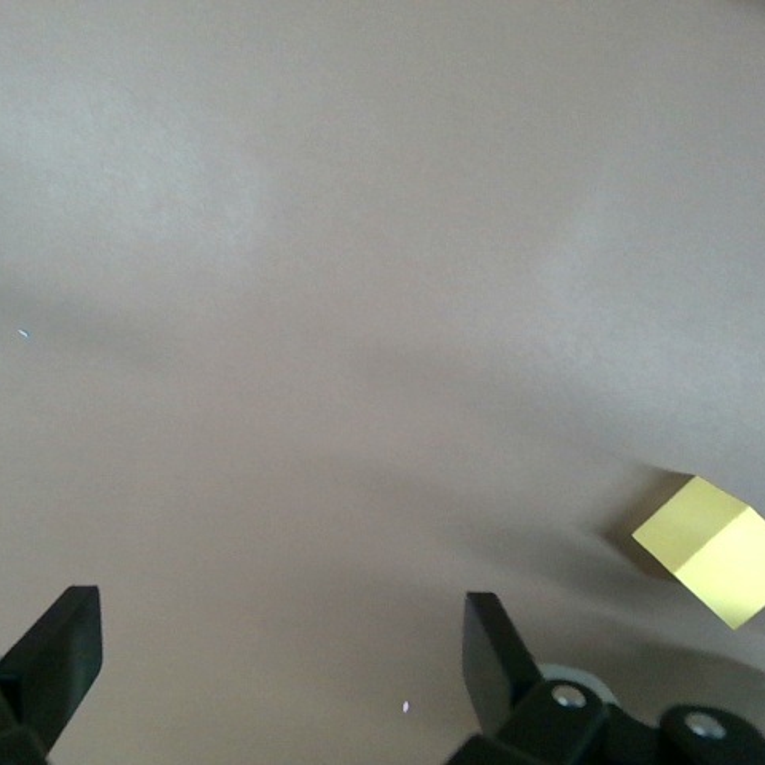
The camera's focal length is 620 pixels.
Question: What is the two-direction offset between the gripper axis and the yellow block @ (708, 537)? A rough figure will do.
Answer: Shift 26 centimeters right and 5 centimeters down.

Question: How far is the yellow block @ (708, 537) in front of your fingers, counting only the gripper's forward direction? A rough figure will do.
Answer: That'd be 22 centimeters.

